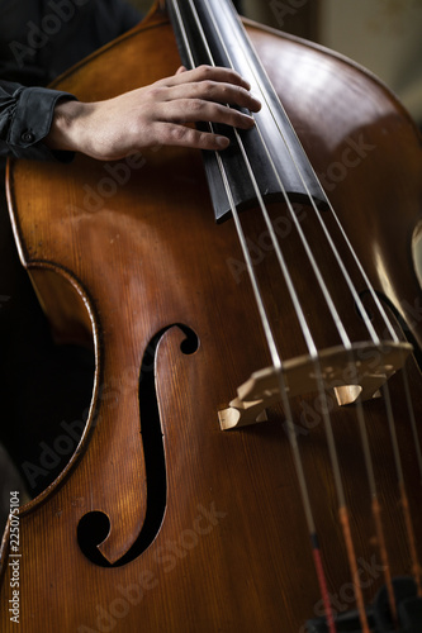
### Tell me the distance from the viewpoint to the shirt cuff at (34, 123). [centimeters]
85 centimetres

### Tell me how long the f-hole at (153, 465) is, end to end. [centimeters]
20 centimetres

### How far does the camera sit from the f-hole at (153, 465) (centimeters)?
67 centimetres

